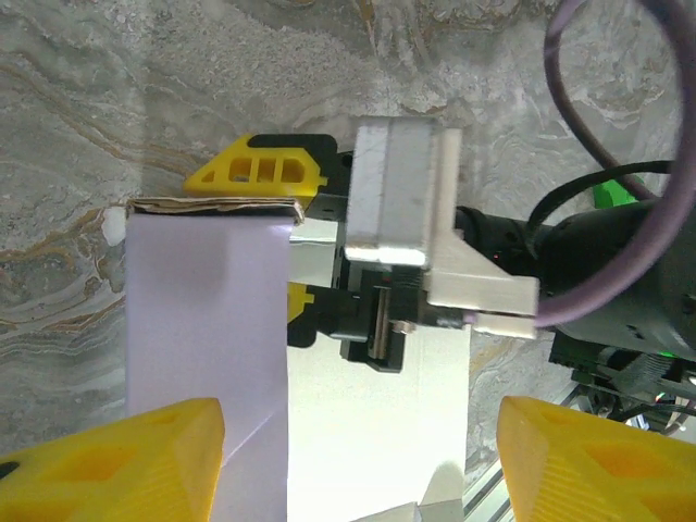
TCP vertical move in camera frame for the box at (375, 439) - down
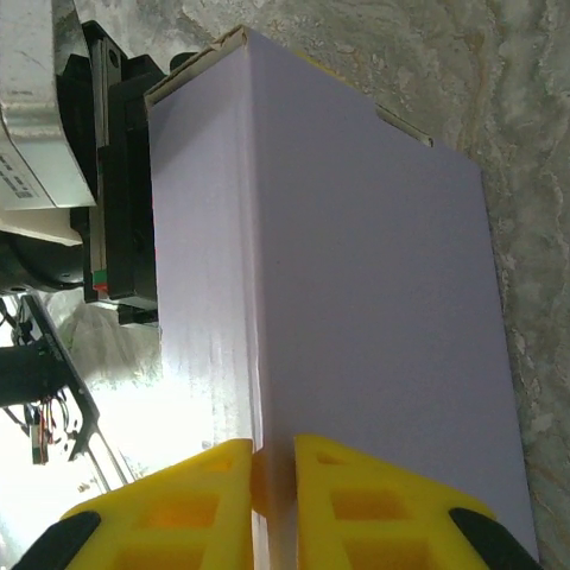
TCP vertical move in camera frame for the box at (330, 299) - up
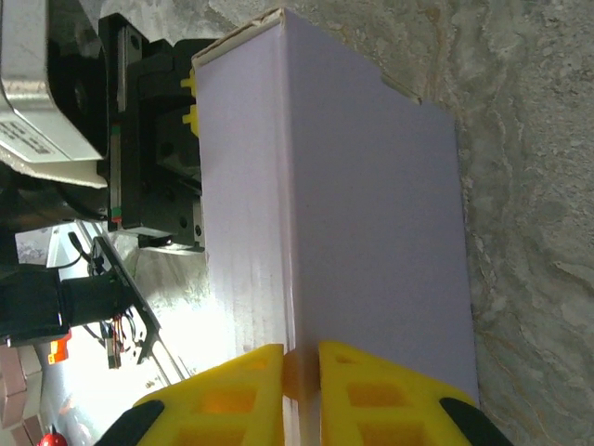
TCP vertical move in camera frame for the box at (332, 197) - up
